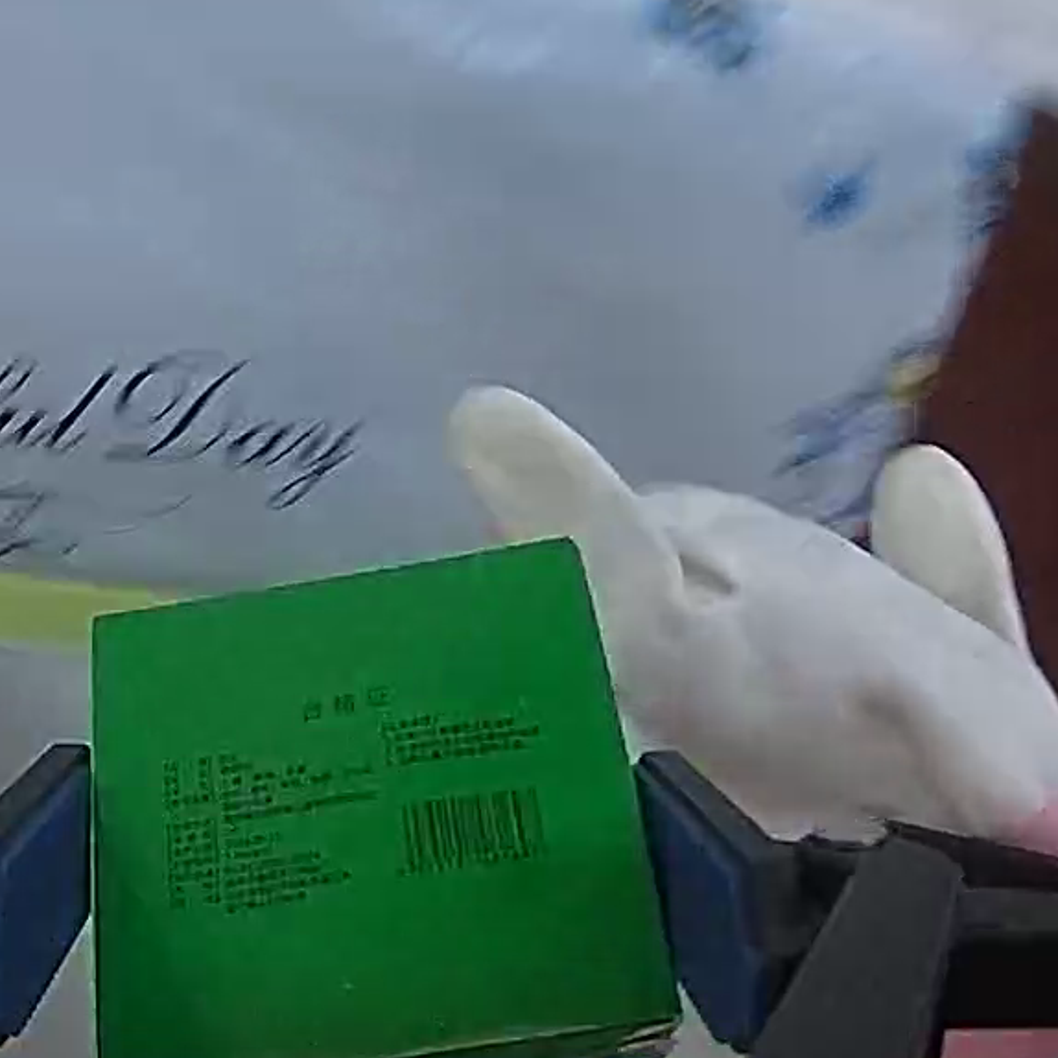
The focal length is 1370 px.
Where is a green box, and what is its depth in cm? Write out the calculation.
Location: (367, 811)
Edges: (94, 890), (634, 798)
Apparent size = √((634 - 94)² + (890 - 798)²) = 548 px
True size ≈ 5.5 cm
Depth = focal length · true size / apparent size = 1370 · 5.5 / 548 = 13.8 cm
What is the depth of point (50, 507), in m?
0.313
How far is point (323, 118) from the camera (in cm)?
27.9
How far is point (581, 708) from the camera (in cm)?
13.8
